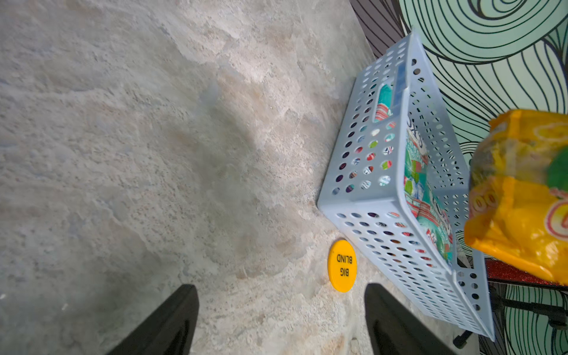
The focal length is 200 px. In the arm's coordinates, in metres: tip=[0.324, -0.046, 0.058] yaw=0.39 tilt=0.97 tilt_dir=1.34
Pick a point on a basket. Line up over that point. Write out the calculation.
Basket: pixel (361, 201)
Going straight down, the gripper lands at: (229, 277)
Error right in the image: about 0.083 m
Error up in the image: about 0.049 m
Image right, in the arm's axes = (cos(yaw), sin(yaw)) = (cos(0.39), sin(0.39)) = (0.925, 0.380)
Image up, in the arm's axes = (-sin(yaw), cos(yaw)) = (-0.380, 0.925)
Move = error right * image right + error up * image up = 0.083 * (0.925, 0.380) + 0.049 * (-0.380, 0.925) = (0.058, 0.077) m
Goal = tip + move = (0.324, -0.046) + (0.058, 0.077) = (0.382, 0.031) m
Length of the move = sqrt(0.058^2 + 0.077^2) = 0.096 m
Lined up to begin with (within 0.02 m)? 0.096 >= 0.02, so no
